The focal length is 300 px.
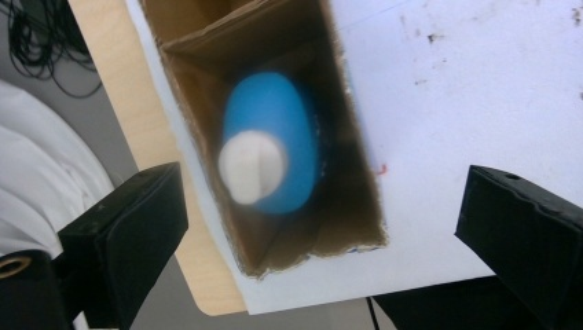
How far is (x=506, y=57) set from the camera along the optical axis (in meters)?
0.271

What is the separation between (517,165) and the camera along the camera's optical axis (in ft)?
0.944

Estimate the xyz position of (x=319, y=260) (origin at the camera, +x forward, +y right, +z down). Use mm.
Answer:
(354, 35, 114)

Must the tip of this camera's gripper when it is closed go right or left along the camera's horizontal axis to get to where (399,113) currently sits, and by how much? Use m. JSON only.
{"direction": "right", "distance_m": 0.100}

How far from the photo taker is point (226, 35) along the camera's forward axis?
0.578ft

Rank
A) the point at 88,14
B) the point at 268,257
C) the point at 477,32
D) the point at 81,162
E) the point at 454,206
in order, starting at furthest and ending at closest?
the point at 81,162
the point at 88,14
the point at 454,206
the point at 477,32
the point at 268,257

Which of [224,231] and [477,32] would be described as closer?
[477,32]

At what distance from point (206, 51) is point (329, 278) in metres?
0.285

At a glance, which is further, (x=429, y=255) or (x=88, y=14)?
(x=88, y=14)

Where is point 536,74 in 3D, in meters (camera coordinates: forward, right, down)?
(0.269, 0.225, -0.082)

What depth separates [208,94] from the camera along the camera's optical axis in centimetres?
20.3

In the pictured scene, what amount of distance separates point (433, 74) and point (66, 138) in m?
1.329

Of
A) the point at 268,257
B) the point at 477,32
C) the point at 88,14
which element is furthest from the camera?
the point at 88,14

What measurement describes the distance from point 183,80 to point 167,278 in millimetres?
1380

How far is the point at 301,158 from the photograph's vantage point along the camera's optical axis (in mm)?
159

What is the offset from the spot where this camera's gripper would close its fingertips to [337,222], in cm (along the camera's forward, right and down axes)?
(10.4, 2.4, 3.5)

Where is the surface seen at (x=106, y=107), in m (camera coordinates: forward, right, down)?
(1.122, -0.697, -0.215)

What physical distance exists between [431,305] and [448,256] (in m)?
0.183

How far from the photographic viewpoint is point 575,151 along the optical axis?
275mm

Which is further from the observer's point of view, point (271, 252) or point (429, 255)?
point (429, 255)

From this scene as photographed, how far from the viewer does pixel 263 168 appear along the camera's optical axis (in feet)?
0.437

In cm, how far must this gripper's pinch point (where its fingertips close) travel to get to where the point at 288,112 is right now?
5.7

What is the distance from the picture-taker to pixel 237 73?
264 millimetres

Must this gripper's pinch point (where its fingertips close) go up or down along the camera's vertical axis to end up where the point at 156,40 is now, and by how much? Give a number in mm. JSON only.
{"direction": "up", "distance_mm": 76}

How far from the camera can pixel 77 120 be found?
1.158m

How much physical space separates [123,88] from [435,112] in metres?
0.371

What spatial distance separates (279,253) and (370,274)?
7.36 inches
